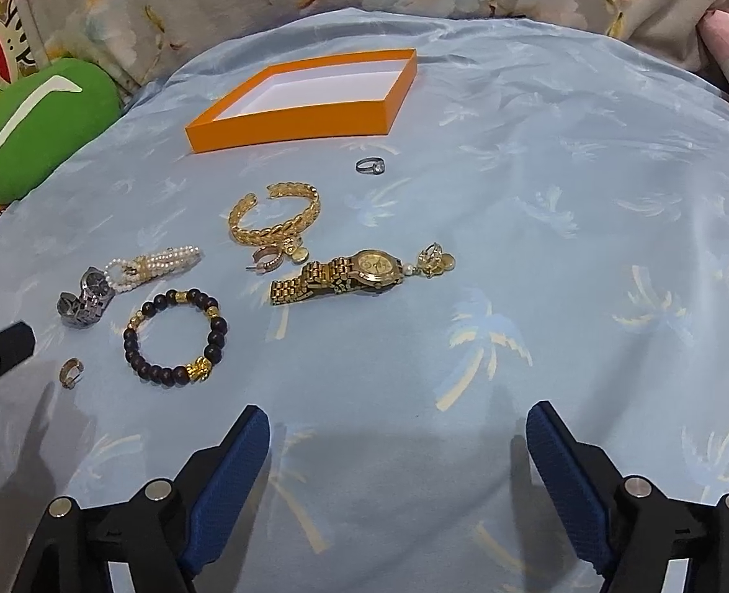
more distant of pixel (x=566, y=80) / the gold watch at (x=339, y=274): pixel (x=566, y=80)
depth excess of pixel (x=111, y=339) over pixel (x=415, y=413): 2.0 in
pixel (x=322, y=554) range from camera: 4.0 in
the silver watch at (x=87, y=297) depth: 7.7 in
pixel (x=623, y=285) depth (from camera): 6.1 in
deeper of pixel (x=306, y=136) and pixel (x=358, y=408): pixel (x=306, y=136)
